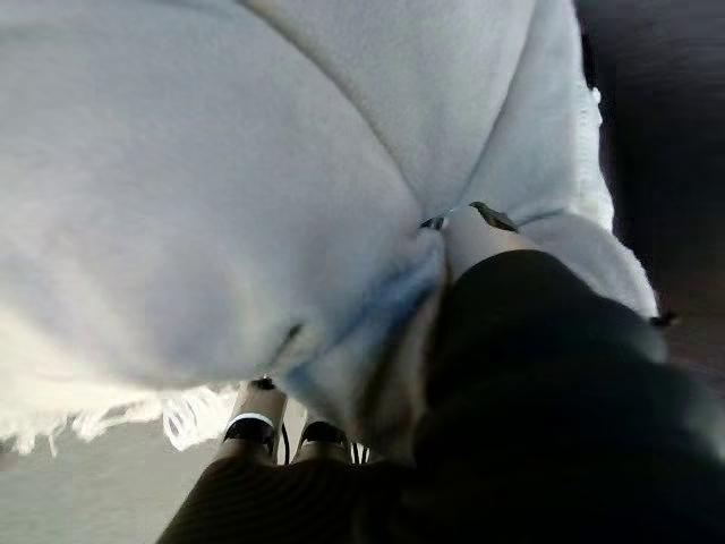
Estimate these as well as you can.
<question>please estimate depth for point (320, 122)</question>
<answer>7.3 cm</answer>
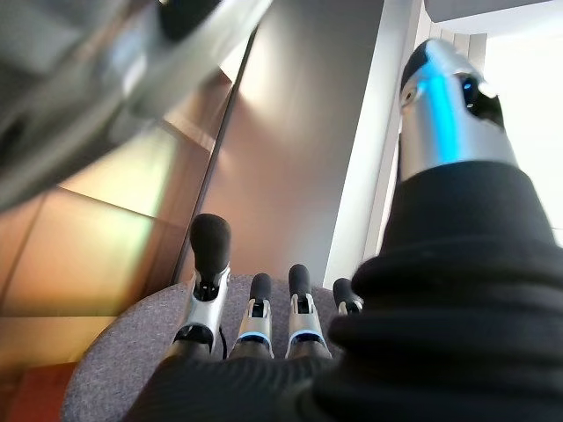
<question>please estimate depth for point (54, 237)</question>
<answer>86.6 cm</answer>
